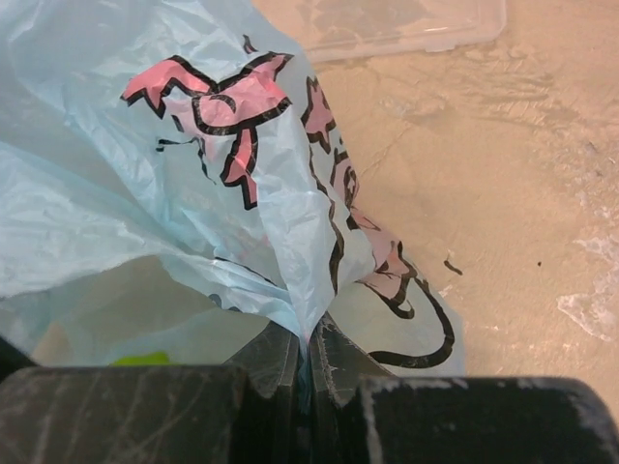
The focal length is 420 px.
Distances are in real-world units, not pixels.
Q: how far the spot at column 522, row 247 from the spot at column 518, row 255
No need to be exact.
A: Around 5 mm.
Q: Is it the spot at column 132, row 66 or the spot at column 518, row 255 that's closer to the camera?
A: The spot at column 132, row 66.
Q: i need the depth for the spot at column 130, row 36
No need to be exact.
A: Around 132 mm.
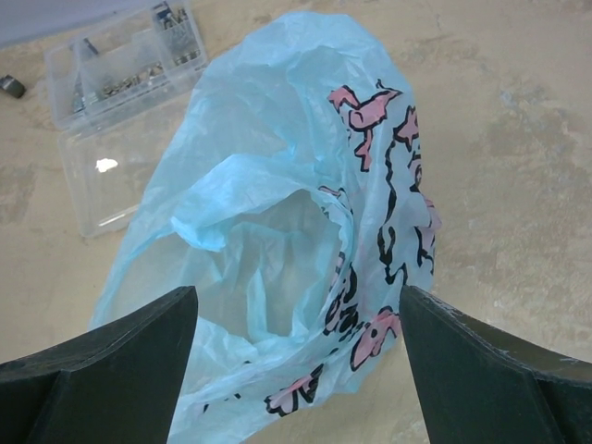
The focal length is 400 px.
Q: how far the spot at column 51, row 425 from the spot at column 152, row 140
No need to be exact.
A: Around 459 mm.
Q: Is it the spot at column 538, row 418 or the spot at column 400, row 43 that's closer to the camera?
A: The spot at column 538, row 418.
Q: i need the depth for the spot at column 152, row 140
No need to be exact.
A: Around 482 mm.
